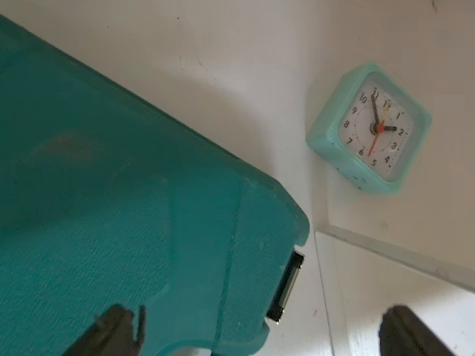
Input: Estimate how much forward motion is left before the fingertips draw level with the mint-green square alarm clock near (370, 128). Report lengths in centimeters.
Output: 12.5 centimeters.
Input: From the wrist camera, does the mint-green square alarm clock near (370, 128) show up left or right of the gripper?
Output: Right!
